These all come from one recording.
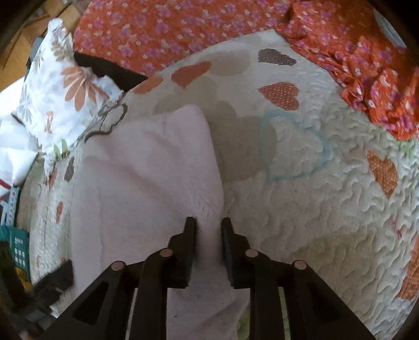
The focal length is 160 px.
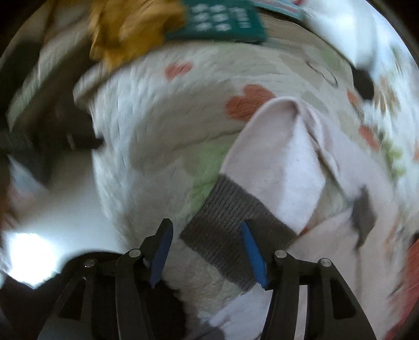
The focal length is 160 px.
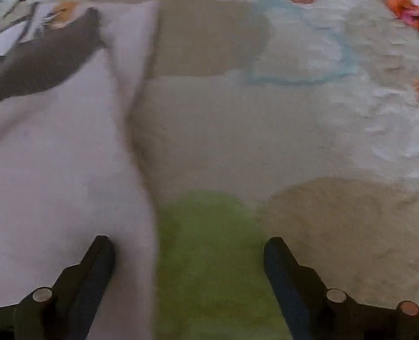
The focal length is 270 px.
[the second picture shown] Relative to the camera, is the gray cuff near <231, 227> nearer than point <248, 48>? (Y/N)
Y
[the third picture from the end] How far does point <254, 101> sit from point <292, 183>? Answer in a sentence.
From point <292, 183> to point <254, 101> it is 122 millimeters.
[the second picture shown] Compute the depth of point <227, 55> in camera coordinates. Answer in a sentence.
Relative to the camera, point <227, 55> sits at a depth of 201 millimeters.
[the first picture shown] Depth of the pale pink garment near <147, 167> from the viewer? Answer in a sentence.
Judging by eye, the pale pink garment near <147, 167> is 174 millimeters from the camera.
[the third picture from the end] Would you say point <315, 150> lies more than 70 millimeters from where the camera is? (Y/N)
Y
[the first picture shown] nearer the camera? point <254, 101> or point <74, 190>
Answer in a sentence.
Comparing how far point <254, 101> and point <74, 190> are from the camera, the nearer is point <254, 101>.
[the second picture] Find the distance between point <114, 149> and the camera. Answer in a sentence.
The camera sees point <114, 149> at a depth of 144 millimeters.
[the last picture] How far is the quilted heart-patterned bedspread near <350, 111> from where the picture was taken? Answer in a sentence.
The distance from the camera to the quilted heart-patterned bedspread near <350, 111> is 153 millimeters.
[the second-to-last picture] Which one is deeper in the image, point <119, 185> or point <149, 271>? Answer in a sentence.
Checking point <149, 271> against point <119, 185>, the farther from the camera turns out to be point <119, 185>.
